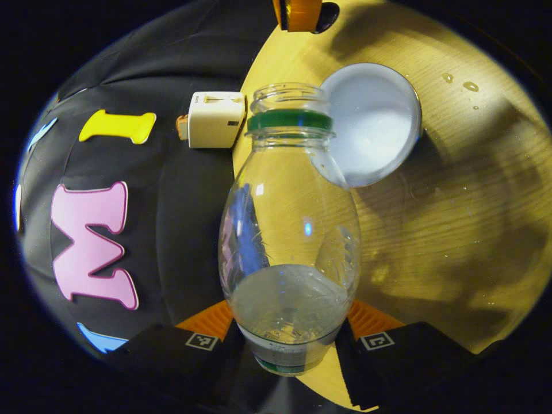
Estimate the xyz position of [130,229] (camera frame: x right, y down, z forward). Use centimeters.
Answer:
(-38.1, 6.2, 36.5)

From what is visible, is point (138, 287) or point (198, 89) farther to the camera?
point (198, 89)

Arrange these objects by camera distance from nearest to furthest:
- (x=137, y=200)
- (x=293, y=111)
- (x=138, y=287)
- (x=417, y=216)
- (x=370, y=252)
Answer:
(x=293, y=111) < (x=417, y=216) < (x=370, y=252) < (x=138, y=287) < (x=137, y=200)

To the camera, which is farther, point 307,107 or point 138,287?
point 138,287

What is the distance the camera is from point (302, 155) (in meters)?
0.067

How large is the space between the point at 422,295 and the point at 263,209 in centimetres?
13.8

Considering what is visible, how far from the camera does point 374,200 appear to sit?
13.9 cm

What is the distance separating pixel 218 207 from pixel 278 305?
47.3cm

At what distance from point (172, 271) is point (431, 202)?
19.46 inches

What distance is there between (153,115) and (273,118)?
1.787 ft

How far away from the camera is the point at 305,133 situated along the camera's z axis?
0.065 meters

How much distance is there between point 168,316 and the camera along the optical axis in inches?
12.40

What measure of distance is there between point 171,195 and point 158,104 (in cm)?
31.7

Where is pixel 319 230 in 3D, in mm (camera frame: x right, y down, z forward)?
(16, 10, 65)

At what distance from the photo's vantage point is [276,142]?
0.067 metres

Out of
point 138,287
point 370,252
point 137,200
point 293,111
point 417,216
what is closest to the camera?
point 293,111

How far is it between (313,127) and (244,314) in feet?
0.322

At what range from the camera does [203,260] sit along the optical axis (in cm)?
42.7

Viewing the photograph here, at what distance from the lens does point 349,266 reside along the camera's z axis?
0.070m

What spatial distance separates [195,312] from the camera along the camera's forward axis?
0.354 metres

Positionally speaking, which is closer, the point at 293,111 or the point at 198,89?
the point at 293,111

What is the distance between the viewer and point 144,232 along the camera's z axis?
385mm

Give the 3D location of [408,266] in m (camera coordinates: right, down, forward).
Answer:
(0.101, 0.052, 0.107)
